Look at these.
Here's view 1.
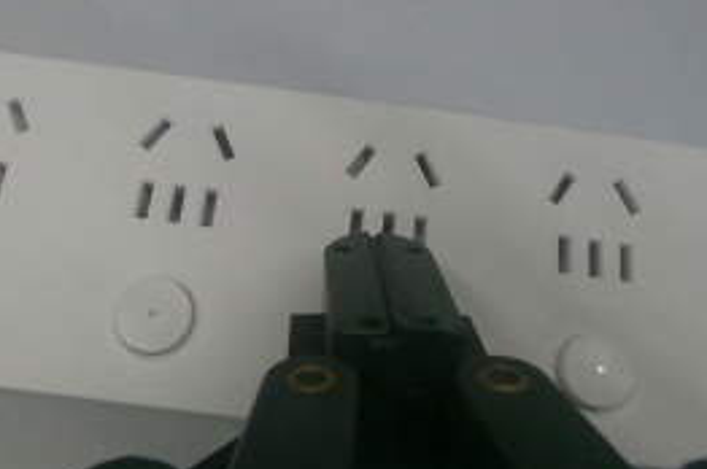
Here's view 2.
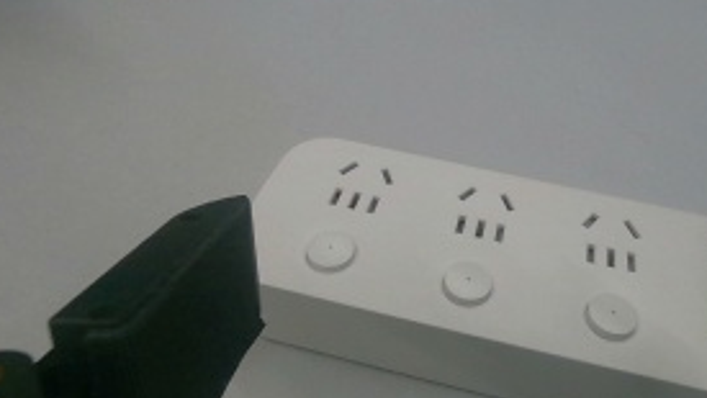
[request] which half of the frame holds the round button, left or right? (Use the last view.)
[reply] right
